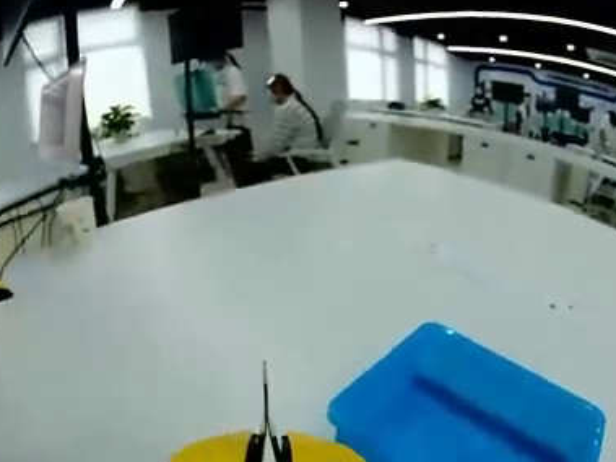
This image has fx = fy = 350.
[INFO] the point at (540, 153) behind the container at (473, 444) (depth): 185 centimetres
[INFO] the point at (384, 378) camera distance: 21 centimetres
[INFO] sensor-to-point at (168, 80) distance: 413 centimetres
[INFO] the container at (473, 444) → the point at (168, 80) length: 495 centimetres
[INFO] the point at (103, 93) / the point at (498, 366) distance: 479 centimetres
